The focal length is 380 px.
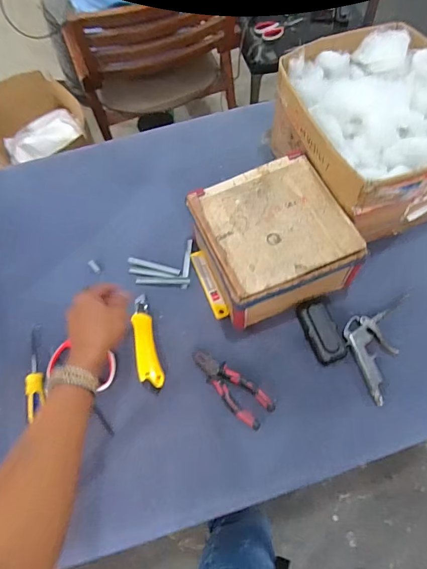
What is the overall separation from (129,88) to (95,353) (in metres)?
1.231

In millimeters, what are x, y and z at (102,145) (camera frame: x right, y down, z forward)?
(-250, -315, 862)

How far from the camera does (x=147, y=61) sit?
1.291 metres

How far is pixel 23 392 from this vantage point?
0.624 metres

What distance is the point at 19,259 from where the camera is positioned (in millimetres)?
756

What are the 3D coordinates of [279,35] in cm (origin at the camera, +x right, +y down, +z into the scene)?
(25.1, -95.4, 146.0)

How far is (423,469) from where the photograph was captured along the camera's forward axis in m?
1.219

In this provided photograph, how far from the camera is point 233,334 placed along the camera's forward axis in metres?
0.660

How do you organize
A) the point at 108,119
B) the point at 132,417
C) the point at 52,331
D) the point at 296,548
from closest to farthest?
the point at 132,417 → the point at 52,331 → the point at 296,548 → the point at 108,119

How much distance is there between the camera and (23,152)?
1.464 m

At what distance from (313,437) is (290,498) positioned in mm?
750

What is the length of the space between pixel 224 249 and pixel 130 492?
0.397 m

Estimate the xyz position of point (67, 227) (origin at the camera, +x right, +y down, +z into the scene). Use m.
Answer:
(-0.308, -0.120, 0.803)

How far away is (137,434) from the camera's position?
0.604 m

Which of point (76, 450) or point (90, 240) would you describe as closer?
point (76, 450)

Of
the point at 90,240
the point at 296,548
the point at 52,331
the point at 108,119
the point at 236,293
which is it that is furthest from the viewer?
the point at 108,119

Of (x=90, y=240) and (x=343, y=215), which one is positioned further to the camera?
(x=90, y=240)

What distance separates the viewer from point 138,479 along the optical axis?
58.4cm

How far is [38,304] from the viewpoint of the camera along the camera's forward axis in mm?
702

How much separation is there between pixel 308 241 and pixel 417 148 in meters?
0.222

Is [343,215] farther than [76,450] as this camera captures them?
Yes

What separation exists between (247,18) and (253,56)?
12.8 centimetres

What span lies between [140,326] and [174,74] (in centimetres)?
110.8
